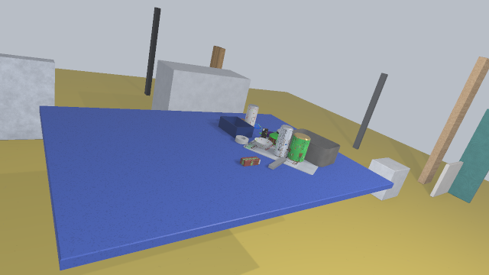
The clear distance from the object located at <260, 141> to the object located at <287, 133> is 0.021 m.
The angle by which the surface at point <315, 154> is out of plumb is 0°.
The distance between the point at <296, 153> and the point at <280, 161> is 0.094 m.
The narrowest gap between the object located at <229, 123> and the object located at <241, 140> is 0.012 m.
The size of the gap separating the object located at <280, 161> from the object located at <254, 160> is 0.036 m.
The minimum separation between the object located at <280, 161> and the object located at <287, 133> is 0.011 m.
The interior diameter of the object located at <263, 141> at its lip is 0.081 m.
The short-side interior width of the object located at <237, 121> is 0.096 m.
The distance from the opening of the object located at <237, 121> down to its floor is 0.051 m.
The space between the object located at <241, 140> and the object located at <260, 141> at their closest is 0.027 m.
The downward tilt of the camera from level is 20°.
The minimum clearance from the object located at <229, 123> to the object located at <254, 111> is 0.018 m.
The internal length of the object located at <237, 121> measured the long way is 0.139 m.
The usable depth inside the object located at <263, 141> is 0.028 m.
